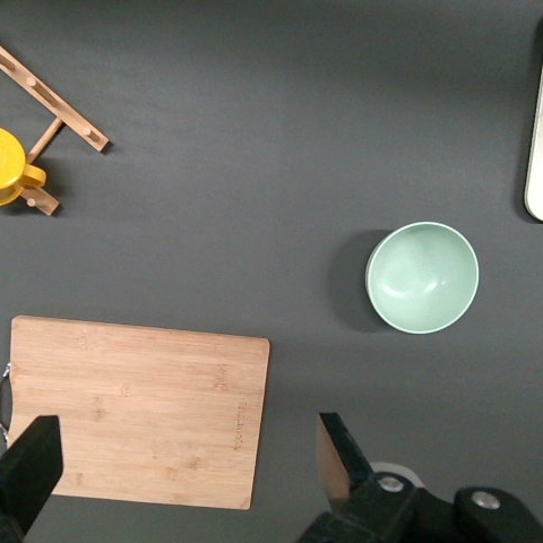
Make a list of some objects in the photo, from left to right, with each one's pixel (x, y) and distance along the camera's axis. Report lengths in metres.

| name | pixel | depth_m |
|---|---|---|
| wooden cutting board | [146, 414] | 0.576 |
| light green bowl | [422, 277] | 0.563 |

